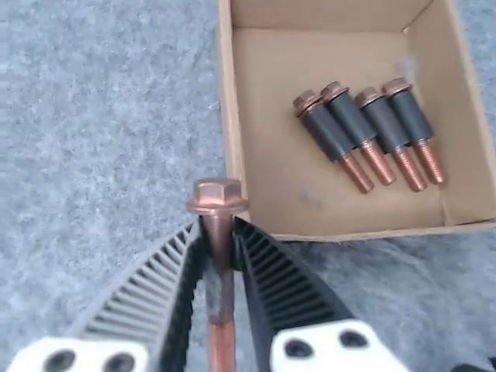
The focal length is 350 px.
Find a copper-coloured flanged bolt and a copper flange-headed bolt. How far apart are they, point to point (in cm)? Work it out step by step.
Copper-coloured flanged bolt: pixel (339, 104), depth ~ 22.6 cm
Copper flange-headed bolt: pixel (321, 124), depth ~ 22.4 cm
Difference across the image ~ 1.8 cm
Depth difference = 22.6 - 22.4 = 0.2 cm
Straight-line distance = sqrt(difference across the image**2 + depth difference**2) = sqrt(1.8**2 + 0.2**2) = 1.8 cm
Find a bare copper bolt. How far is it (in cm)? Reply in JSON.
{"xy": [218, 199], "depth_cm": 11.5}
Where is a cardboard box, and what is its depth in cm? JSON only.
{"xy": [283, 48], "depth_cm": 25.0}
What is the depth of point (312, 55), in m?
0.252
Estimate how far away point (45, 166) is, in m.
0.204
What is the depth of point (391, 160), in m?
0.238
